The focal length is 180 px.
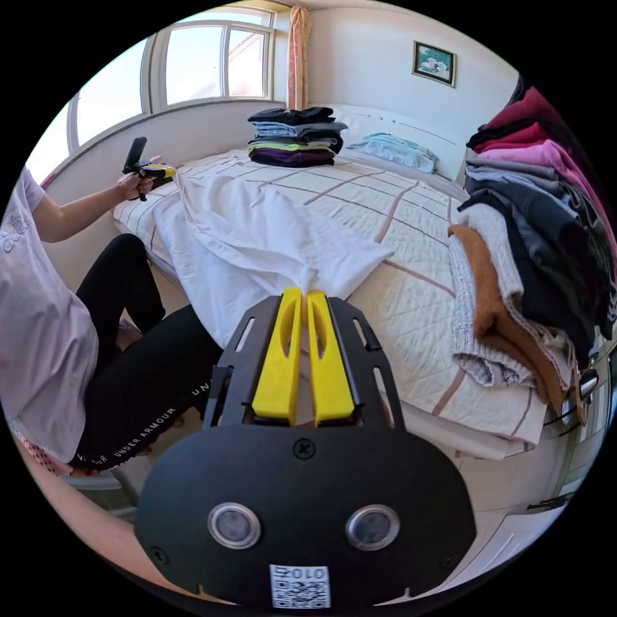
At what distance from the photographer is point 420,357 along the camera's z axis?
0.18 meters

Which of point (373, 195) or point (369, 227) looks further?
point (373, 195)

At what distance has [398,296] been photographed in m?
0.21

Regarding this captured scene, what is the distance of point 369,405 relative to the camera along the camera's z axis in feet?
0.20

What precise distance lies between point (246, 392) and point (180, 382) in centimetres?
21.7

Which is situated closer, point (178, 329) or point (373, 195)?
point (178, 329)

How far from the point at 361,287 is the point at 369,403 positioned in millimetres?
178

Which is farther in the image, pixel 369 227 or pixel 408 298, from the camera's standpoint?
pixel 369 227

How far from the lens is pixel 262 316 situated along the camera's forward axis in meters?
0.10

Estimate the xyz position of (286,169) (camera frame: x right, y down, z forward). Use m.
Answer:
(-0.082, -0.541, 0.538)

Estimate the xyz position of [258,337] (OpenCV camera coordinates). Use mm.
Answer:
(-24, 11, 85)

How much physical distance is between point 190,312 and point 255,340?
0.704 ft

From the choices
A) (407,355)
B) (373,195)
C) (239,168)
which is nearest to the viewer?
(407,355)

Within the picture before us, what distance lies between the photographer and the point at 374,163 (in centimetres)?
79.1

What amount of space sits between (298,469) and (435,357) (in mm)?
202

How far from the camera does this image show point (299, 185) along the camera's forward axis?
1.375ft

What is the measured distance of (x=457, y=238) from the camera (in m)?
0.26

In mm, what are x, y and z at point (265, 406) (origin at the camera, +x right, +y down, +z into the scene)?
(-16, 33, 61)

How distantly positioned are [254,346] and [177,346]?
0.667ft

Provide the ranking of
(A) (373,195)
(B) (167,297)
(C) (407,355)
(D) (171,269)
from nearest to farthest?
(C) (407,355), (D) (171,269), (A) (373,195), (B) (167,297)

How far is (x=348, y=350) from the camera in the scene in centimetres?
8.0

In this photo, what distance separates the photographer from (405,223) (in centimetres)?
33.5

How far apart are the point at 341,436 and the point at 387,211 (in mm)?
454
